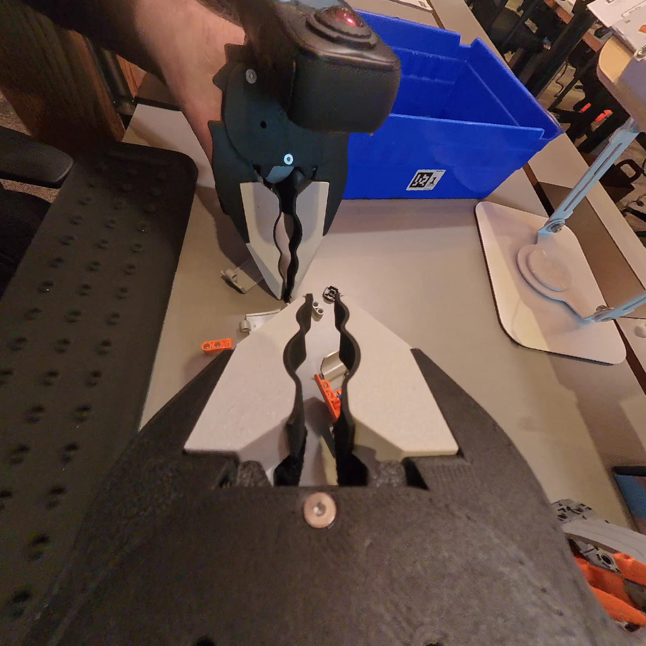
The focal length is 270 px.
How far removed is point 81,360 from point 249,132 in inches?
7.05

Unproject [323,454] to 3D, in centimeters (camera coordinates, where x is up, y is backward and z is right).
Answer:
(-10.0, -20.5, 0.1)

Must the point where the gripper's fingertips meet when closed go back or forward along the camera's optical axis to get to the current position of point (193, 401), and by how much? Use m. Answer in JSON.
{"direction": "back", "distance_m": 0.078}

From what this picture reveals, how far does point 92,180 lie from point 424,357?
1.028 ft

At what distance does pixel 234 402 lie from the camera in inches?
2.93

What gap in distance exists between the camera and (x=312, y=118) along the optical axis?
0.097 metres

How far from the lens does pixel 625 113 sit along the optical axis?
1594 mm

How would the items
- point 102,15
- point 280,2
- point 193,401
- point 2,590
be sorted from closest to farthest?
point 193,401, point 280,2, point 2,590, point 102,15

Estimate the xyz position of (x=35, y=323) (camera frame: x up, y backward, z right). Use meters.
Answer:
(-0.001, -0.181, -0.192)

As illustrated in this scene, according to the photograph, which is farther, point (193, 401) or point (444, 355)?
point (444, 355)

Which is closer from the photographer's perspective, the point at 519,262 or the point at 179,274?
the point at 179,274

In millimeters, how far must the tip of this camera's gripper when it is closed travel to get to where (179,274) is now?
159

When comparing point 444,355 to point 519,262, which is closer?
point 444,355

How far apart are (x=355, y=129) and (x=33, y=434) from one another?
0.234 m

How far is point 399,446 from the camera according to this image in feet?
0.211

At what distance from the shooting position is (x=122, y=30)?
18.0cm

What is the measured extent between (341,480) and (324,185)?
21.6cm

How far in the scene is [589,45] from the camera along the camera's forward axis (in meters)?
1.500

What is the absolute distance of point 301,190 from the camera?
0.191 meters

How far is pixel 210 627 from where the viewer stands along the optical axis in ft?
0.122

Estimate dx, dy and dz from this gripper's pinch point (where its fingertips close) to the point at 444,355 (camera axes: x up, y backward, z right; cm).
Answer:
(-4.7, -11.5, 12.0)

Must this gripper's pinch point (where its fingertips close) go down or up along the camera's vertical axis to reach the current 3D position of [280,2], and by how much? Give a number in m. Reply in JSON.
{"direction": "up", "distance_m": 0.099}

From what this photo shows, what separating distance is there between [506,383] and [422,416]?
255mm

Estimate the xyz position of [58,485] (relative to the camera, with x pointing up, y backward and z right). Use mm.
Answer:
(-89, -149, -146)

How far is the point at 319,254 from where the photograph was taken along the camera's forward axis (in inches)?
11.32

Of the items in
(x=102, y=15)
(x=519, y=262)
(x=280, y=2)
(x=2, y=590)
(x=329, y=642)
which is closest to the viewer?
(x=329, y=642)

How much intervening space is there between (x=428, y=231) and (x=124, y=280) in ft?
1.067
